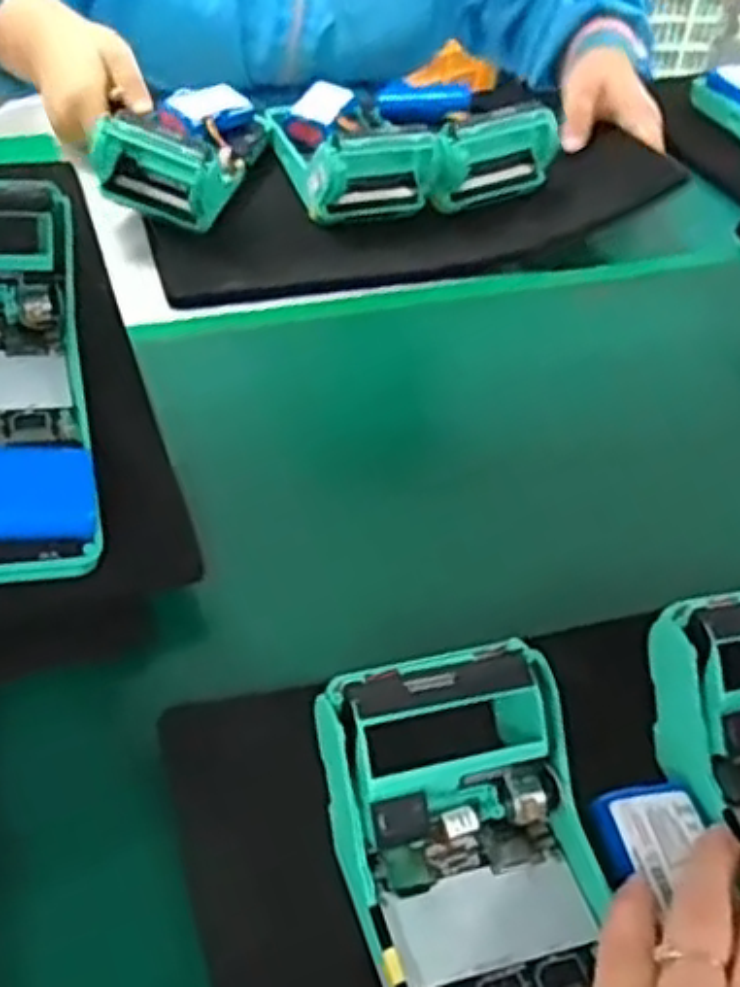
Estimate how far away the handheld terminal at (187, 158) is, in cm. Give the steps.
Edge pixels: (88, 146), (267, 145)
Physical size ≈ 11.9 cm
Size in the image = √((267 − 88)² + (146 − 145)²) = 179 px
Focal length ≈ 1090 px
Depth = focal length × physical size ÷ size in the image = 1090 × 11.9 ÷ 179 = 72.5 cm
